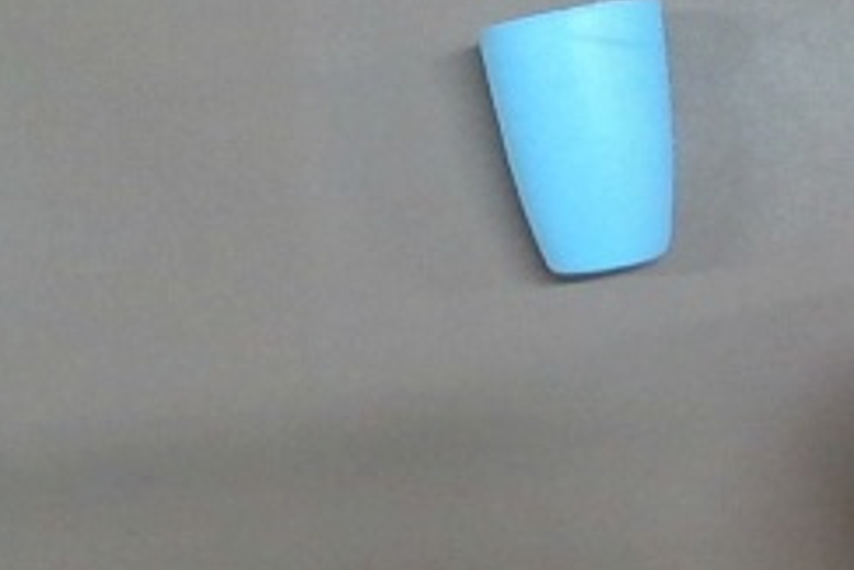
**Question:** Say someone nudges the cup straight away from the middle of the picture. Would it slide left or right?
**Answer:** Right.

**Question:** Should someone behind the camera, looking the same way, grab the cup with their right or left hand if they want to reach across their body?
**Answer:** Left.

